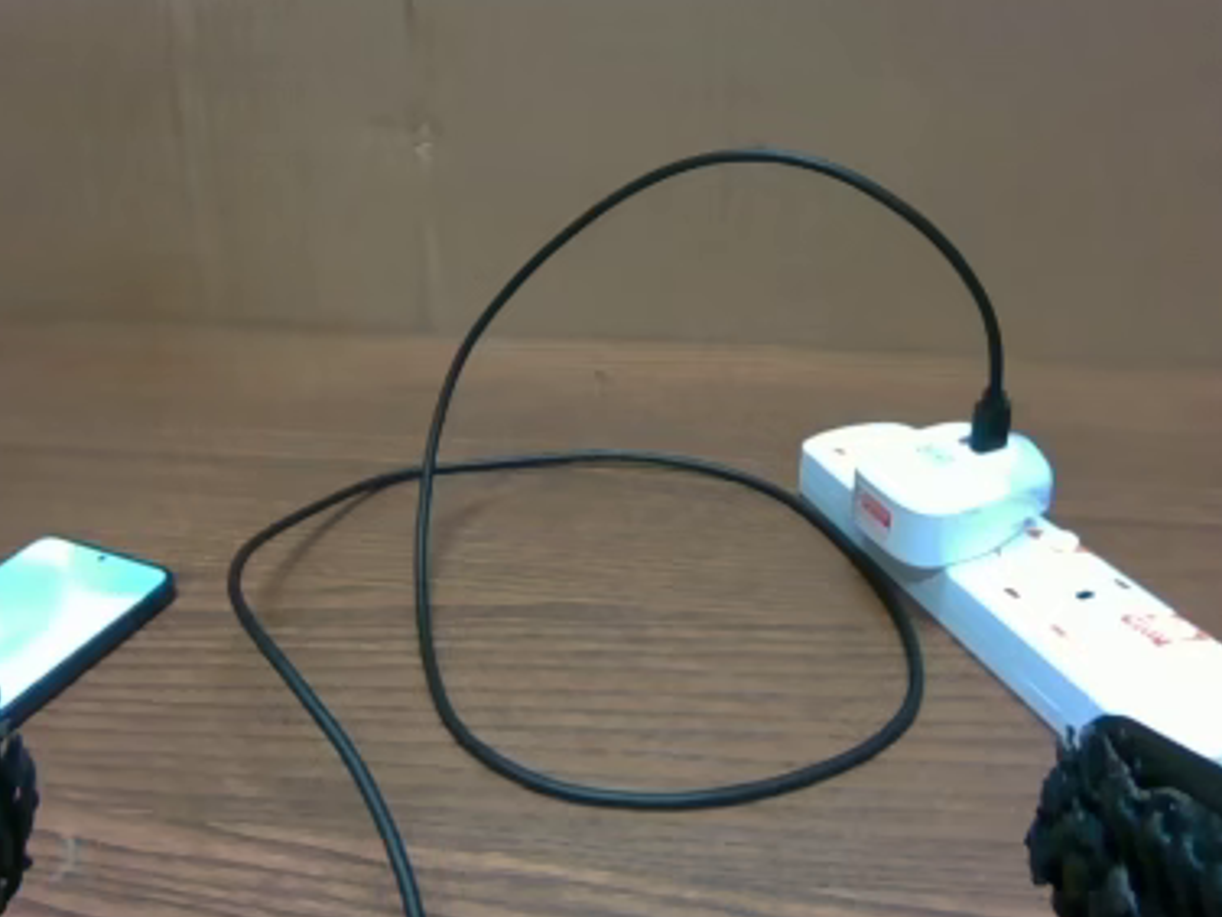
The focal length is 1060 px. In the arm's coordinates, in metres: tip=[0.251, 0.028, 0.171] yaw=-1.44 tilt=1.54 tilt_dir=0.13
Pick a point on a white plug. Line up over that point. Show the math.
White plug: pixel (950, 489)
Going straight down, the gripper lands: below the picture
Error right in the picture ≈ 0.138 m
Error up in the picture ≈ 0.255 m
Picture right, in the arm's axes = (cos(yaw), sin(yaw)) = (cos(-1.44), sin(-1.44)) = (0.130, -0.991)
Picture up, in the arm's axes = (-sin(yaw), cos(yaw)) = (0.991, 0.130)
Move = error right · picture right + error up · picture up = 0.138 · (0.130, -0.991) + 0.255 · (0.991, 0.130) = (0.271, -0.104) m
Target = tip + move = (0.251, 0.028) + (0.271, -0.104) = (0.522, -0.076) m
Distance to move = √(0.271² + (-0.104)²) = 0.290 m
Already lined up (within 0.02 m)? 0.290 ≥ 0.02, so no
